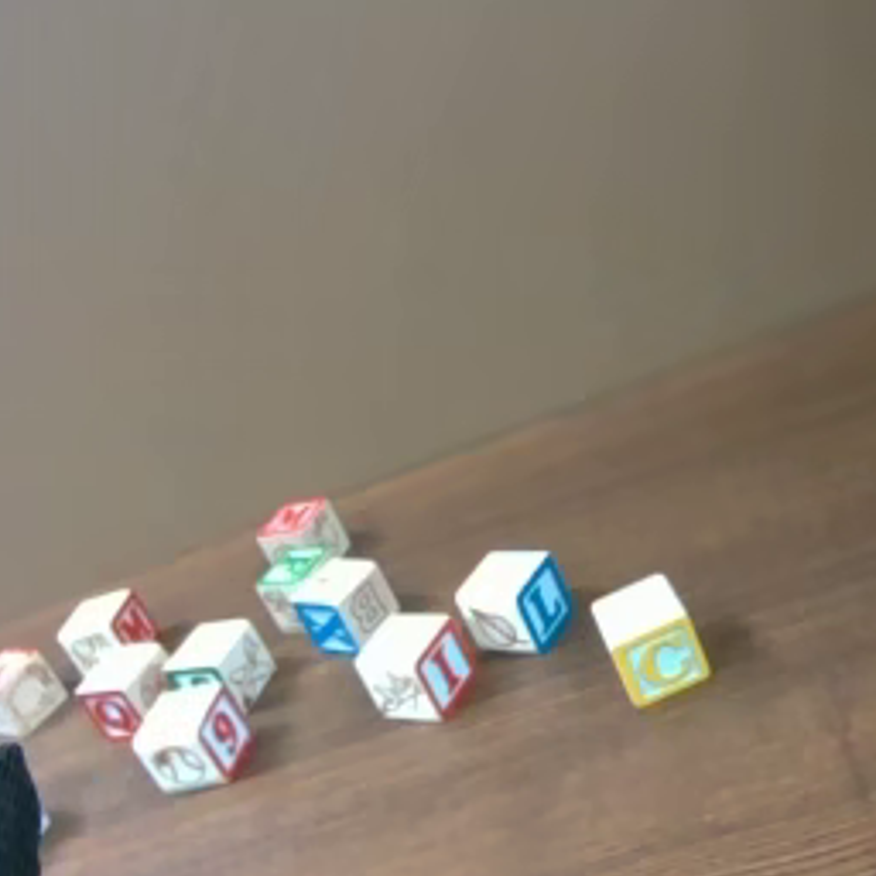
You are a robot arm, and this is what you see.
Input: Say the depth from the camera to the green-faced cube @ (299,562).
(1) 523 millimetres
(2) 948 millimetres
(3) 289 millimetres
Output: (1) 523 millimetres
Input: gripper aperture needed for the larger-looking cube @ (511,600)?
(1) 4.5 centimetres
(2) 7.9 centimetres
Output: (1) 4.5 centimetres
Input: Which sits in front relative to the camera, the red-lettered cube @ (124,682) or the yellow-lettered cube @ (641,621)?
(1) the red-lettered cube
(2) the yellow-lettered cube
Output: (2) the yellow-lettered cube
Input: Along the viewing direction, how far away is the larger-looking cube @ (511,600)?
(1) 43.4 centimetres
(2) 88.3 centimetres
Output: (1) 43.4 centimetres
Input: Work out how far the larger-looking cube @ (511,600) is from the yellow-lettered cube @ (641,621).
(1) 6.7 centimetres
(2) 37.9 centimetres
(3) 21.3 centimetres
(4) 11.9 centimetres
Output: (1) 6.7 centimetres
